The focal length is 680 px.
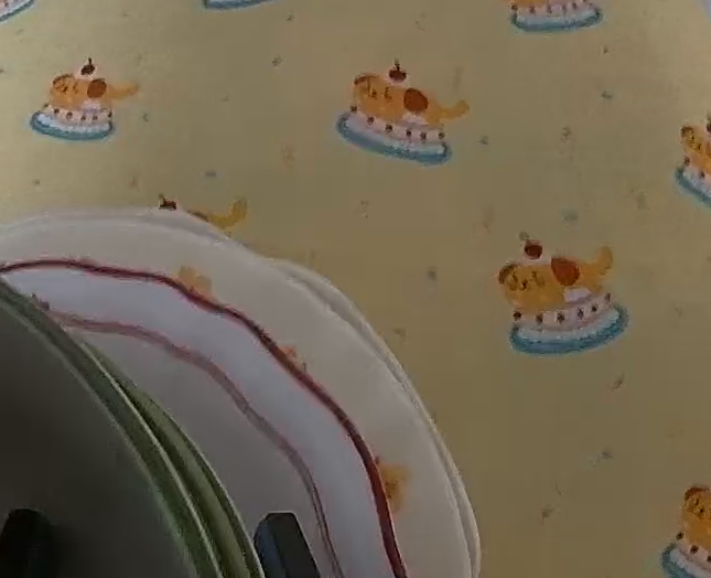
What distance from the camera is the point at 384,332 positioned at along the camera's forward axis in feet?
0.642

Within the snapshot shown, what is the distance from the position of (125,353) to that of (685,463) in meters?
0.160

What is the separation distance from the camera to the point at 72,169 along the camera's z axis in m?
0.220

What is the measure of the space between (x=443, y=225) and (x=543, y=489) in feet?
0.267

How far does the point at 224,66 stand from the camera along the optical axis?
230 millimetres

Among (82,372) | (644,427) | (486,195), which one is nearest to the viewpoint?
(82,372)

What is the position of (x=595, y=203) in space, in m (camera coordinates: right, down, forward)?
(0.078, -0.028, 0.207)

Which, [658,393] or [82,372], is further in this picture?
[658,393]

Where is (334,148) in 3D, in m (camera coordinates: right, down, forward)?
(-0.005, -0.045, 0.216)

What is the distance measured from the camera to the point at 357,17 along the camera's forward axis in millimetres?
235

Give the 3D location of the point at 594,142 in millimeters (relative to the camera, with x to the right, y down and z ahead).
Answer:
(82, -48, 214)

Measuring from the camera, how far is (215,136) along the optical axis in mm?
220

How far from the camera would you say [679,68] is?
8.82 inches

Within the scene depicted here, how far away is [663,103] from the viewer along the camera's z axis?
219mm

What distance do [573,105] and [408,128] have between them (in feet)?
0.194

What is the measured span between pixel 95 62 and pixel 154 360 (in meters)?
0.144

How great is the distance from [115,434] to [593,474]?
150 millimetres

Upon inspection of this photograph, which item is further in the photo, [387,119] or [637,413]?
[387,119]

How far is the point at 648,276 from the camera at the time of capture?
7.82 inches

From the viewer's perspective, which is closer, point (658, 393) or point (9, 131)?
point (658, 393)

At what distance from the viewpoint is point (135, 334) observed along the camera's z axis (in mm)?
150

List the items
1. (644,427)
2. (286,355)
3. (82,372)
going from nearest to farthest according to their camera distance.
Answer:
(82,372) < (286,355) < (644,427)

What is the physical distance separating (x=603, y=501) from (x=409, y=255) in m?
0.091
